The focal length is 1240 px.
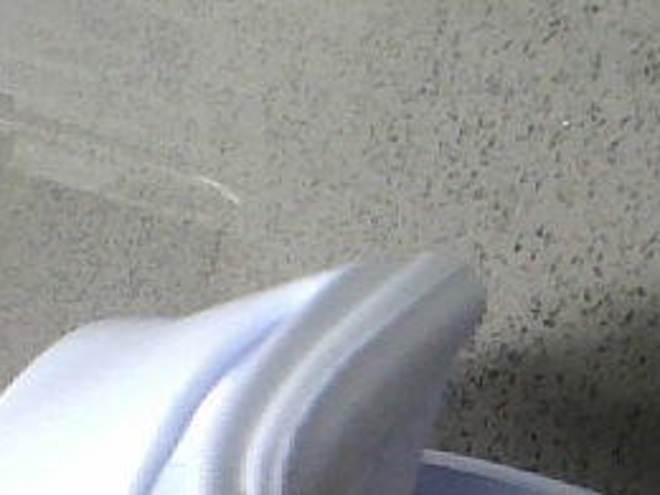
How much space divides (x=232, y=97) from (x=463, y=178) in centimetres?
17.5

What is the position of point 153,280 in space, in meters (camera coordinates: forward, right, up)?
(0.537, -0.077, -0.014)

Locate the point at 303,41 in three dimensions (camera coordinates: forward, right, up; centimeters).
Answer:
(47.3, -1.0, 7.8)

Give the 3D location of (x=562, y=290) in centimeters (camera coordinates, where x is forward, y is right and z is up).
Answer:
(31.8, 5.8, -1.1)

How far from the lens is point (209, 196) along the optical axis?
0.51m

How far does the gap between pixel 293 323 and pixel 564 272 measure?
199 millimetres

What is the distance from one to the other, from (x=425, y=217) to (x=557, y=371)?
0.08 meters

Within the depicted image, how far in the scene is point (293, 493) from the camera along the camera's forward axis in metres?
0.11

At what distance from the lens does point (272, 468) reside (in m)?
0.11

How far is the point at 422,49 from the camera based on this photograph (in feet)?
1.32

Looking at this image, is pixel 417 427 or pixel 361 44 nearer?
pixel 417 427

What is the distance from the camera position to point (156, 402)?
15.9cm

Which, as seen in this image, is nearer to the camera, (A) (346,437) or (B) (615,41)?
(A) (346,437)

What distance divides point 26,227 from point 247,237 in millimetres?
280

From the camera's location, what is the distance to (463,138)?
0.37m

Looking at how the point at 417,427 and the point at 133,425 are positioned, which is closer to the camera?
the point at 417,427

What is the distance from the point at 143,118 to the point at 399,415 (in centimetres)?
48.3

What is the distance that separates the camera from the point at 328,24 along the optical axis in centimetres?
46.1

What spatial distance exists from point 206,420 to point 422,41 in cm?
30.3

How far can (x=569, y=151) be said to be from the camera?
33.1 cm

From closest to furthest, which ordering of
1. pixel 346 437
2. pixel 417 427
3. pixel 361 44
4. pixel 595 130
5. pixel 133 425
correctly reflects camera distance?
pixel 346 437 < pixel 417 427 < pixel 133 425 < pixel 595 130 < pixel 361 44

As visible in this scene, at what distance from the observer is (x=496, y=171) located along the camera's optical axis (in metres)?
0.35

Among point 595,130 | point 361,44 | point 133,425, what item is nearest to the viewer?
point 133,425
